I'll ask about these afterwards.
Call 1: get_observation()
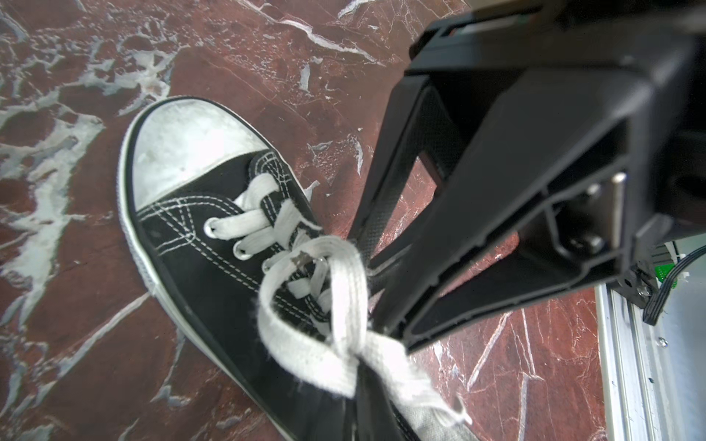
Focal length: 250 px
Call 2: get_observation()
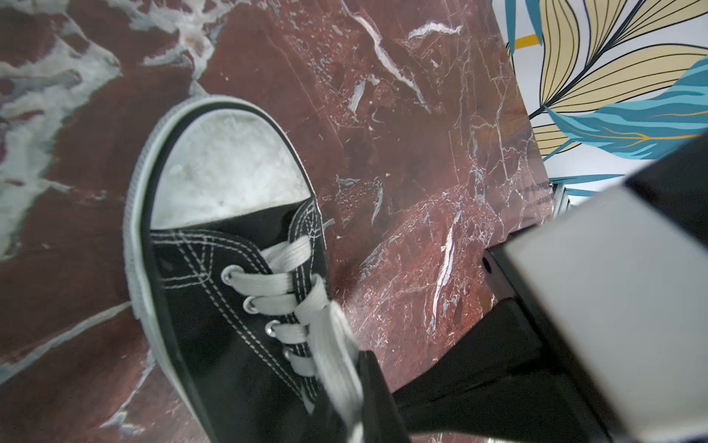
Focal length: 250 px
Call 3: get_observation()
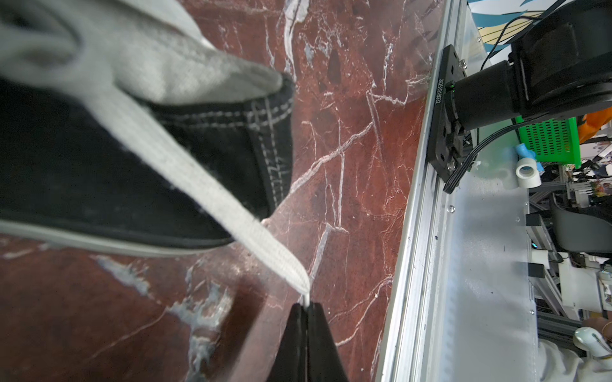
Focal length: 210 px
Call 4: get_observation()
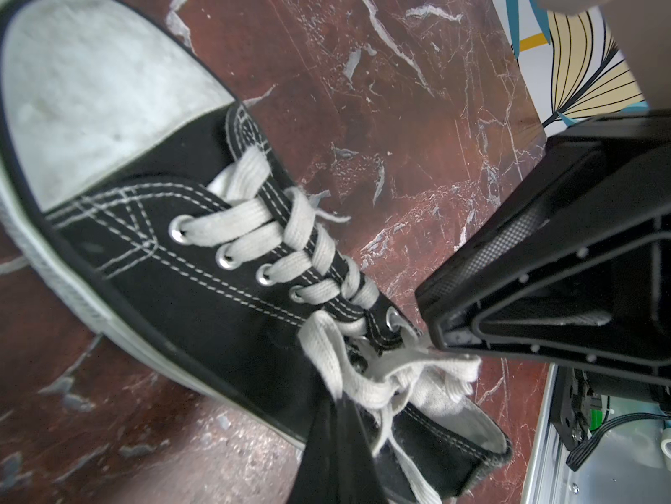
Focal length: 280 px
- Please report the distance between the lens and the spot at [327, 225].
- I'd estimate 17.3 centimetres.
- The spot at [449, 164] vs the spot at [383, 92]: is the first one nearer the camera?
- No
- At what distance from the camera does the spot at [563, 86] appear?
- Close to 46.3 centimetres.
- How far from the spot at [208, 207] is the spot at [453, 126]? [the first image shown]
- About 11.5 centimetres.
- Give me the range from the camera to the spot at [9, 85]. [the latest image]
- Approximately 7.5 centimetres.
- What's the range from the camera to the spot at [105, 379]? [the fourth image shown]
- Somewhere near 10.3 centimetres.
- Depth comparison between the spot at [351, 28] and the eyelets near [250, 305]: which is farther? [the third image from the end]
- I'd go with the spot at [351, 28].
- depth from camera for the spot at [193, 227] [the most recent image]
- Roughly 9.3 centimetres from the viewpoint.
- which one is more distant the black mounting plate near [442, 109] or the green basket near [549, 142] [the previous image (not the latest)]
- the green basket
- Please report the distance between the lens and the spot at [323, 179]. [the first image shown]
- Roughly 19.6 centimetres.
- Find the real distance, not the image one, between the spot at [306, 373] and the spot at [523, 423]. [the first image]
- Straight line: 20.5 centimetres.
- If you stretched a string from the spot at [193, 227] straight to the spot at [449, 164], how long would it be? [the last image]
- Roughly 24.5 centimetres in a straight line.
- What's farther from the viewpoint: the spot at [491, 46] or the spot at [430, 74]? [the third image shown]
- It's the spot at [491, 46].
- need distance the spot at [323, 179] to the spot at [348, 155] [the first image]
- Around 3.4 centimetres.
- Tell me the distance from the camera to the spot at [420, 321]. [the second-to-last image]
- About 20.4 centimetres from the camera.
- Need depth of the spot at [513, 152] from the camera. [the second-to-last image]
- Maybe 55.1 centimetres.
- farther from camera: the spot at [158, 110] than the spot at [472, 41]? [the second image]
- No
